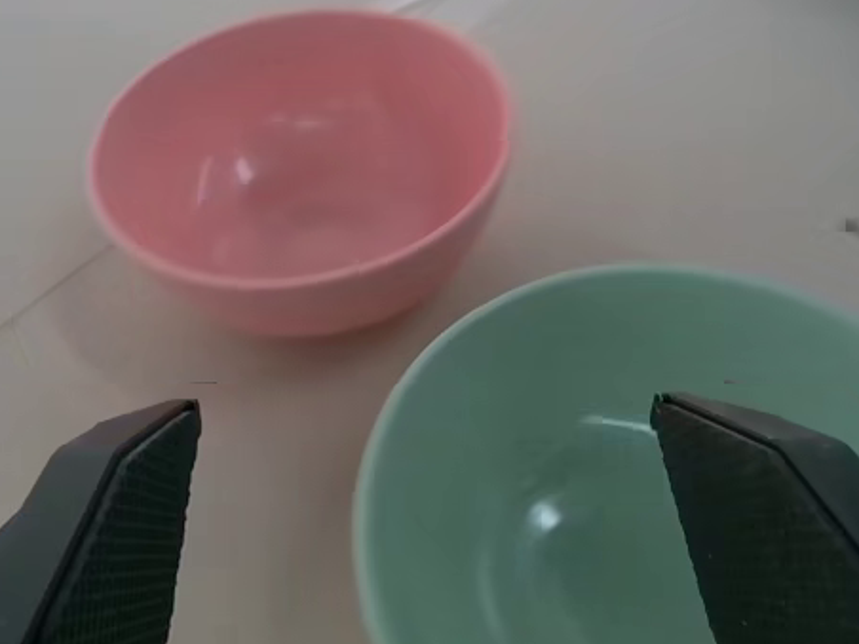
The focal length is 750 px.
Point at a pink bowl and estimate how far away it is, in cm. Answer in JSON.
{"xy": [303, 164], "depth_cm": 29.5}
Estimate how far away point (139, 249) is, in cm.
21.3
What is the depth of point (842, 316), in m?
0.169
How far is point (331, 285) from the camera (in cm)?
20.2
